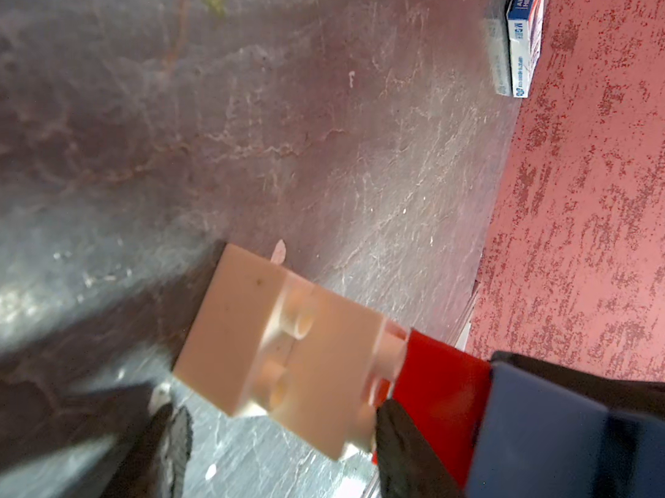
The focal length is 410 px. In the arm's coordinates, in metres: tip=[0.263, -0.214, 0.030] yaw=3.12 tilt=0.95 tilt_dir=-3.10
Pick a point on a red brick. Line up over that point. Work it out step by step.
Red brick: pixel (440, 397)
Spot straight below the gripper: (279, 423)
Gap right in the picture ≈ 0.021 m
Gap up in the picture ≈ 0.007 m
Picture right, in the arm's axes = (cos(yaw), sin(yaw)) = (cos(3.12), sin(3.12)) = (-1.000, 0.022)
Picture up, in the arm's axes = (-sin(yaw), cos(yaw)) = (-0.022, -1.000)
Move = gap right × picture right + gap up × picture up = 0.021 × (-1.000, 0.022) + 0.007 × (-0.022, -1.000) = (-0.021, -0.007) m
New position = tip + move = (0.263, -0.214) + (-0.021, -0.007) = (0.242, -0.221) m
Length of the move = √((-0.021)² + (-0.007)²) = 0.022 m
Lined up to begin with (within 0.02 m)? 0.022 ≥ 0.02, so no
